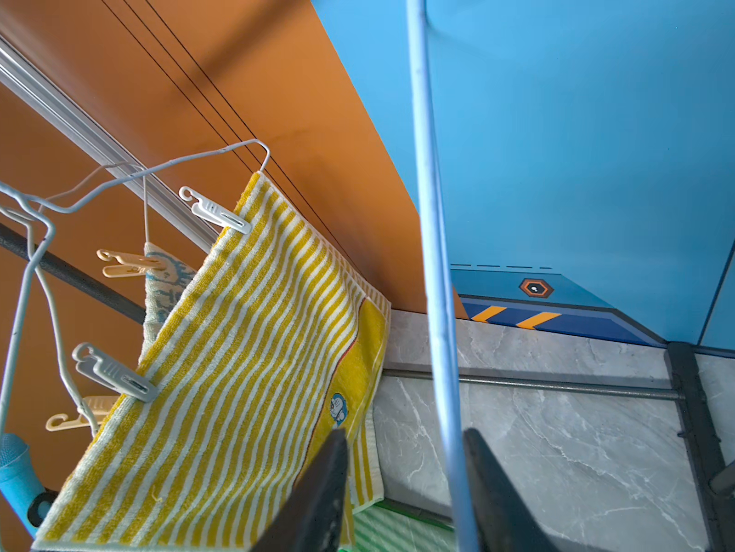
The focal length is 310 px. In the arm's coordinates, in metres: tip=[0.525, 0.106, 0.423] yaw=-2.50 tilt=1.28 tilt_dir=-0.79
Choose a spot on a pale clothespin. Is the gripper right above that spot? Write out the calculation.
Pale clothespin: pixel (102, 403)
Spot straight below the gripper: below the image
Offset right in the image: about -0.307 m
Offset up in the image: about 0.079 m
Image right, in the arm's axes = (cos(yaw), sin(yaw)) = (cos(-2.50), sin(-2.50)) = (-0.801, -0.598)
Image up, in the arm's axes = (-sin(yaw), cos(yaw)) = (0.598, -0.801)
Move = offset right * image right + offset up * image up = -0.307 * (-0.801, -0.598) + 0.079 * (0.598, -0.801) = (0.293, 0.120) m
Goal = tip + move = (0.525, 0.106) + (0.293, 0.120) = (0.818, 0.226) m
Distance to move = sqrt(0.293^2 + 0.120^2) = 0.317 m
Lined up (within 0.02 m)? 0.317 >= 0.02, so no
